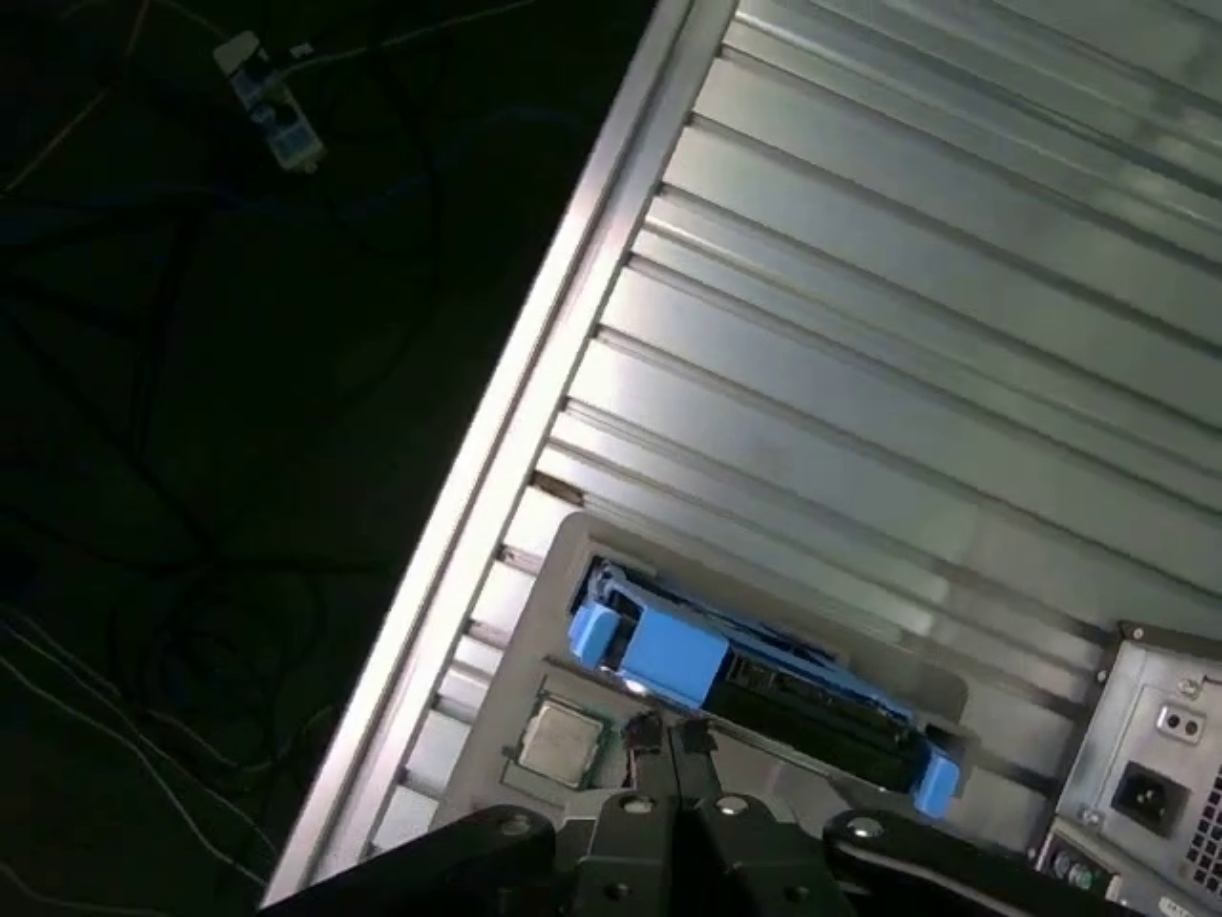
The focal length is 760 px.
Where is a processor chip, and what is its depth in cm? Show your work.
Position in the image: (562, 740)
Endpoints: (526, 727), (594, 758)
Span in the image = sqrt((594 - 526)^2 + (758 - 727)^2) = 75 px
Physical span ≈ 3.5 cm
Distance from the camera = focal length * physical span / span in the image = 760 * 3.5 / 75 = 35.5 cm
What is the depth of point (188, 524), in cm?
117.5
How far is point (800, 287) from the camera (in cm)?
38.1
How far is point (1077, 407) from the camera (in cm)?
38.2
